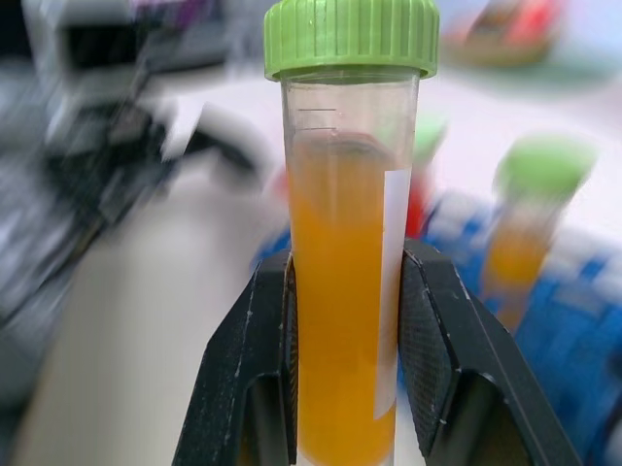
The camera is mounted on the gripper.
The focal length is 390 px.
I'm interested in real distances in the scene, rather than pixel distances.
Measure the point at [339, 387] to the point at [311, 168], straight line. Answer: Roughly 4.9 centimeters.
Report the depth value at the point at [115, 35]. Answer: Roughly 19.8 centimeters.
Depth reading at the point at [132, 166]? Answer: Roughly 22.3 centimeters.
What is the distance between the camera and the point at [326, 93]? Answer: Roughly 6.9 centimeters.
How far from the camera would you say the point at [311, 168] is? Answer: Roughly 7.4 centimeters.
